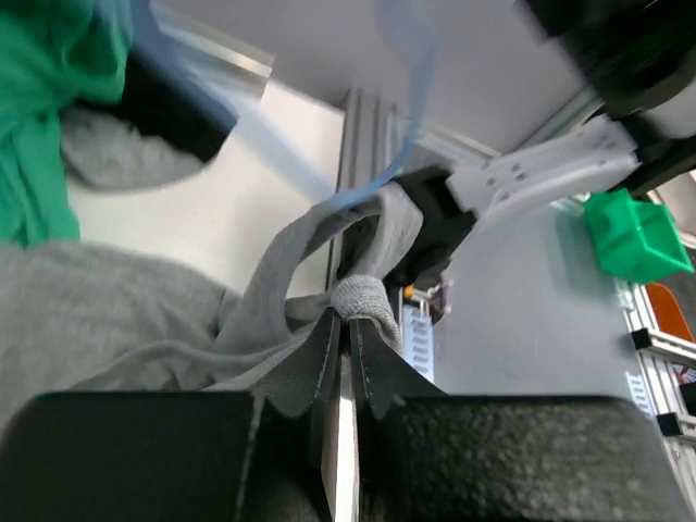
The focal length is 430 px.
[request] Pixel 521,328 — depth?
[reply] roughly 0.554 meters
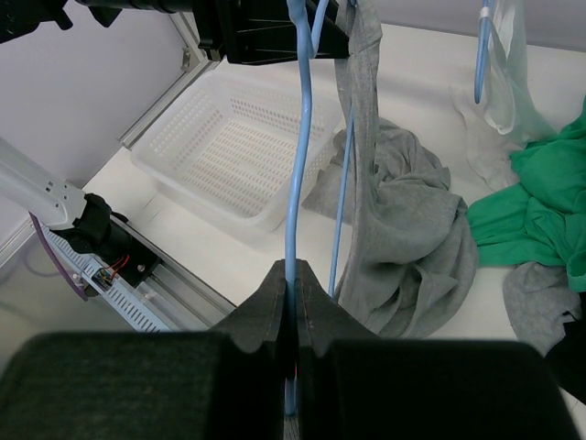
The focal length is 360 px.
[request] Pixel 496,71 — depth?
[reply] roughly 0.378 meters
